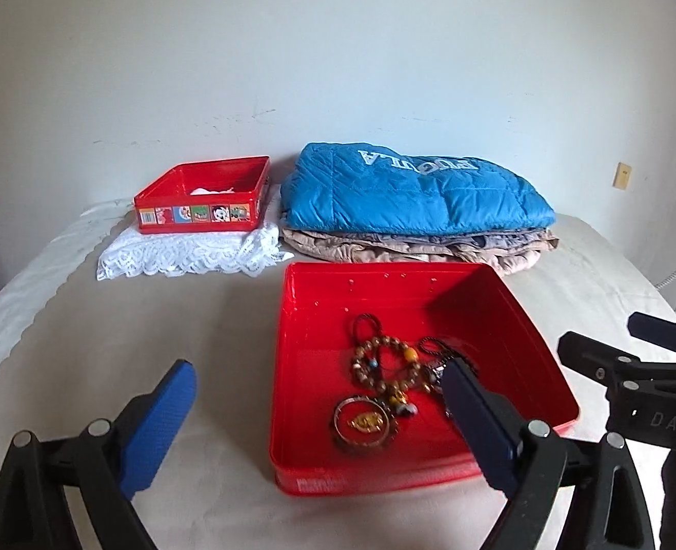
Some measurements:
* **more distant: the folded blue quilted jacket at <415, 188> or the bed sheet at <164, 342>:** folded blue quilted jacket
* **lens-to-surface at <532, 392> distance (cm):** 26.1
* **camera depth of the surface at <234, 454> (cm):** 22.4
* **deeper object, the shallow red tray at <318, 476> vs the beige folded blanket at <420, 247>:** beige folded blanket
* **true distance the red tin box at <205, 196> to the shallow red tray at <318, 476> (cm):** 44.5
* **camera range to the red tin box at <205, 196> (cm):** 47.2
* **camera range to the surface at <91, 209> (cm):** 66.0
